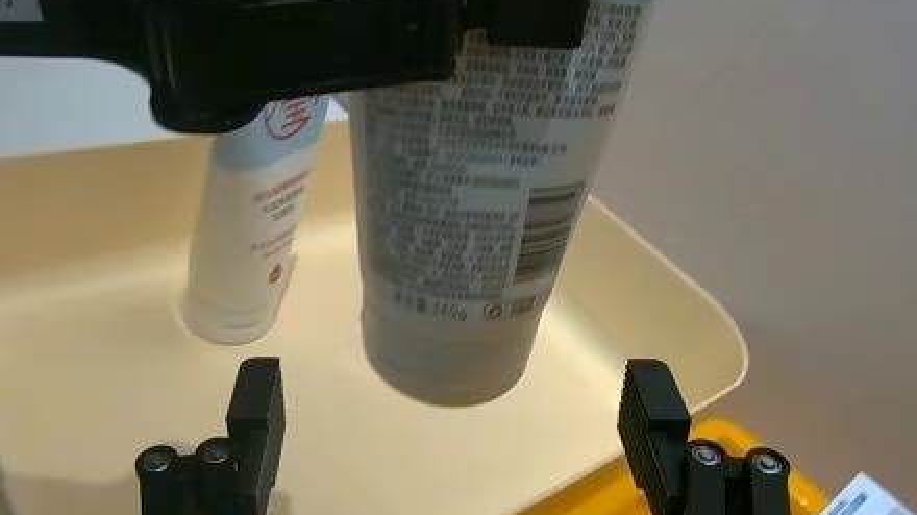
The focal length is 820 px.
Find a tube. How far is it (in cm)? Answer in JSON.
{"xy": [240, 263], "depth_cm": 38.7}
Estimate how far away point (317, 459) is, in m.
0.381
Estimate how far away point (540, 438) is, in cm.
42.7
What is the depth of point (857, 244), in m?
0.376
